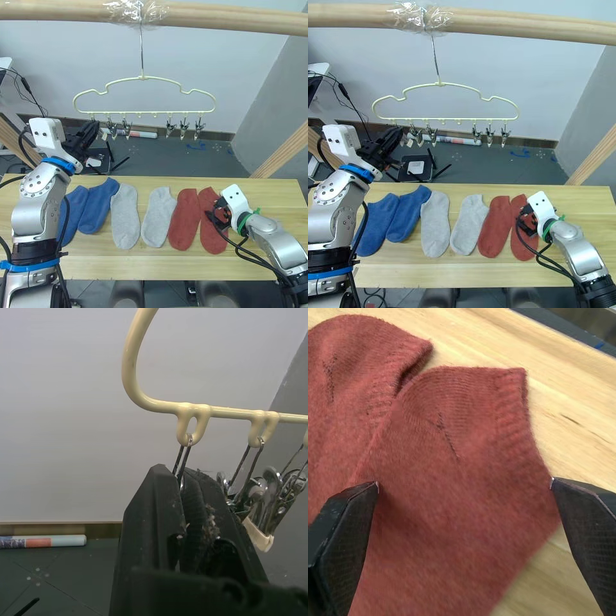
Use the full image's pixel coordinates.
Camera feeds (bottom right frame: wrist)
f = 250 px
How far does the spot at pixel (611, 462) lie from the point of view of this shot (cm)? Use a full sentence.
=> Looking through the camera, the spot at pixel (611, 462) is about 12.7 centimetres away.
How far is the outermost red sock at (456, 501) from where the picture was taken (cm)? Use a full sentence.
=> In camera coordinates, the outermost red sock at (456, 501) has a depth of 10.5 centimetres.
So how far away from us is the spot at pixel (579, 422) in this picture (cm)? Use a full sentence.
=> The z-distance from the camera to the spot at pixel (579, 422) is 13.2 centimetres.
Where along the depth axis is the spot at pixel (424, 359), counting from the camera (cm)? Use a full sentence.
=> The distance between the lens and the spot at pixel (424, 359) is 13.1 centimetres.
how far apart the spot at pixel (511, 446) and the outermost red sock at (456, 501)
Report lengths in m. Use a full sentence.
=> A straight line from the spot at pixel (511, 446) to the outermost red sock at (456, 501) would be 0.033 metres long.
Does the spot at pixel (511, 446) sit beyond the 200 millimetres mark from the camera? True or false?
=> False
